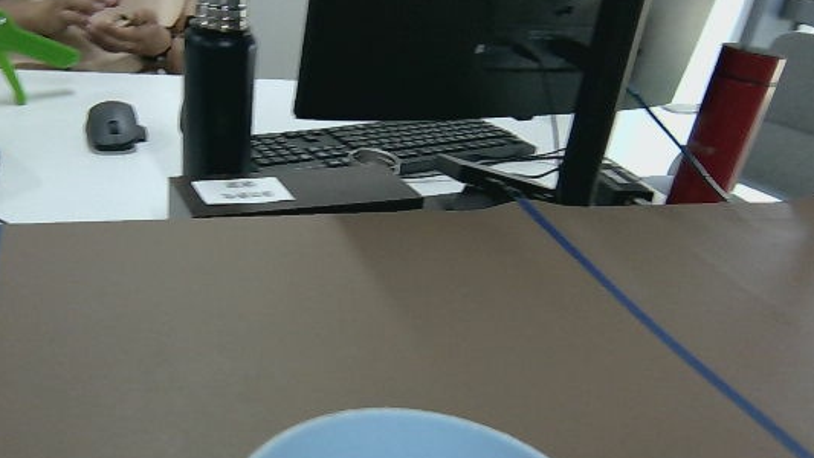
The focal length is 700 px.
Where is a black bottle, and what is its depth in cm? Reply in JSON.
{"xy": [219, 41], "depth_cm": 58.8}
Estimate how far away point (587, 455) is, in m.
0.35
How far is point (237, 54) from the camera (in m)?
0.59
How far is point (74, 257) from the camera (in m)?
0.45
